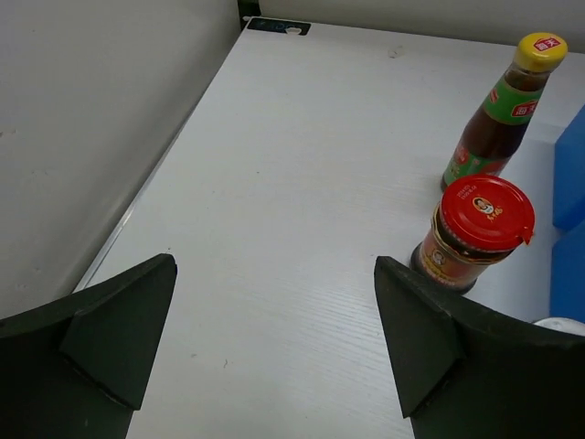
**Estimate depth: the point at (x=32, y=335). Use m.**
It's 0.069 m away.

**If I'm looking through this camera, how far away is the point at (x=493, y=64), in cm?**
Somewhere near 53.1 cm.

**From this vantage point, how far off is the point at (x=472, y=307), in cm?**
The point at (x=472, y=307) sits about 8.9 cm away.

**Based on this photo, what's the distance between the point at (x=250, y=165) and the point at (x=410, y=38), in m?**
Around 0.349 m, point to point.

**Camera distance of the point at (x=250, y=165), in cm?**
Estimated at 48.0 cm.

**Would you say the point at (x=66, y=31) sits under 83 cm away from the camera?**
yes

